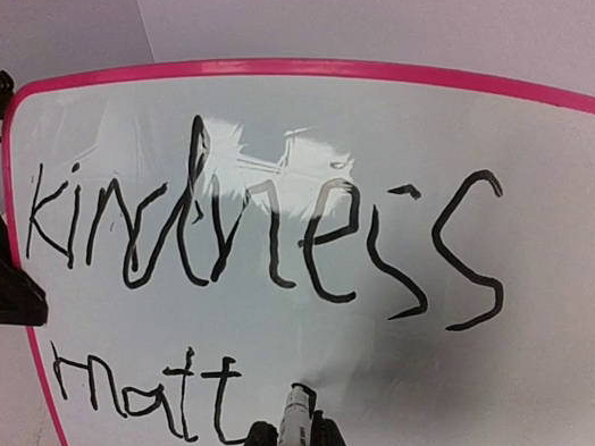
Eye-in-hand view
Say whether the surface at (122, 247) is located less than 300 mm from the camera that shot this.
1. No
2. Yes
2.
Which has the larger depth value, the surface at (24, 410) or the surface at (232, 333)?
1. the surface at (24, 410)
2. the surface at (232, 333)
1.
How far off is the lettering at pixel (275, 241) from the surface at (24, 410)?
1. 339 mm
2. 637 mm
1.
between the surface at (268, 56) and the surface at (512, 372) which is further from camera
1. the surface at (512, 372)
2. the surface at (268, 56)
2.
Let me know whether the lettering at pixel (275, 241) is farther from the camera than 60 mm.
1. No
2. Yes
2.
